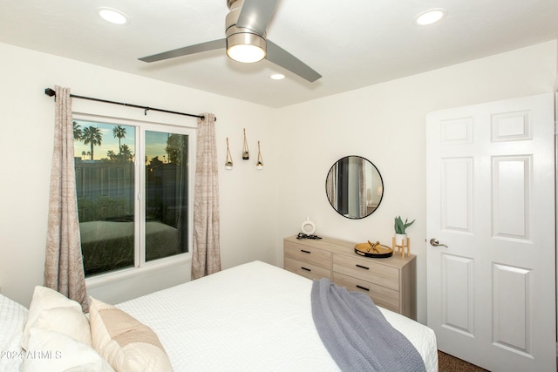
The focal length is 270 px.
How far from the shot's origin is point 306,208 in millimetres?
3697

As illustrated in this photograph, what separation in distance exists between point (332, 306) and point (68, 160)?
2.32m

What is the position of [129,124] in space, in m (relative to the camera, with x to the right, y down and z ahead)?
(-1.50, -0.62, 2.71)

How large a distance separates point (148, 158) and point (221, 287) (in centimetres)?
160

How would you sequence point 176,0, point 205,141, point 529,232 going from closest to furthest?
point 176,0
point 529,232
point 205,141

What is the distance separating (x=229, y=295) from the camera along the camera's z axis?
2023 millimetres

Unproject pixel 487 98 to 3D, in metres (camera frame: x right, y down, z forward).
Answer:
(1.76, -0.74, 2.28)

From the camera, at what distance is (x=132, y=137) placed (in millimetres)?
2760

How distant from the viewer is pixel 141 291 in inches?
110

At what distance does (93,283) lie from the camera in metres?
2.46

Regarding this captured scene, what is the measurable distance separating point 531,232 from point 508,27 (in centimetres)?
146

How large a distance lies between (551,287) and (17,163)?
407 centimetres

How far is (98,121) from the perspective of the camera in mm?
2533

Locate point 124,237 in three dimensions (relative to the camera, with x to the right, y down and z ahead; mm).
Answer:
(-1564, 520, 2736)

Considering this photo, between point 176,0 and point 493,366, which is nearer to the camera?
point 176,0

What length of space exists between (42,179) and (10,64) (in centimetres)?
89

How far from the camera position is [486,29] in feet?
6.04

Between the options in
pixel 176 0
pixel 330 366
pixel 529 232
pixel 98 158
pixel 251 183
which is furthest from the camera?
pixel 251 183

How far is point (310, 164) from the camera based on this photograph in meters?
3.63

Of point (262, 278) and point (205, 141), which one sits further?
point (205, 141)

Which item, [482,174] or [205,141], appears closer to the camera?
[482,174]

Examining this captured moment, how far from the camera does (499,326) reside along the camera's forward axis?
2141 mm

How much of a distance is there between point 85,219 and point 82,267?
440 millimetres
